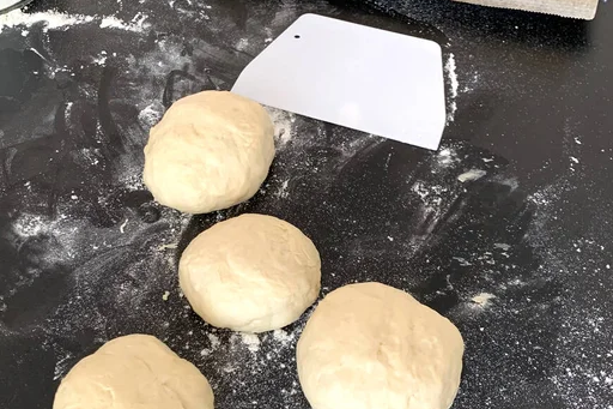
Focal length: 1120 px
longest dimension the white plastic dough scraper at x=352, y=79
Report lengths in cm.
11.5cm
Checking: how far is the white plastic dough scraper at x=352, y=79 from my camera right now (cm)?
66.5cm
